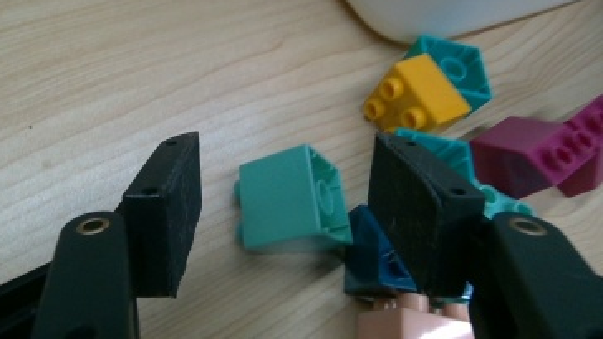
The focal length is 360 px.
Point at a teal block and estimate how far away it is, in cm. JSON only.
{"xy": [461, 70], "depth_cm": 17.1}
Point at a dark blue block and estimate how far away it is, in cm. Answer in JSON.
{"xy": [368, 260], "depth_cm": 12.6}
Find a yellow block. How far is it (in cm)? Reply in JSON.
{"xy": [416, 93], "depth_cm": 14.5}
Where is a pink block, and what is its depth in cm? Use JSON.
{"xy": [405, 318], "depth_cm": 10.2}
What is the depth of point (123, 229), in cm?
6.7
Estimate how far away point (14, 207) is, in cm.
12.8
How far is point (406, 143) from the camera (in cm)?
9.2
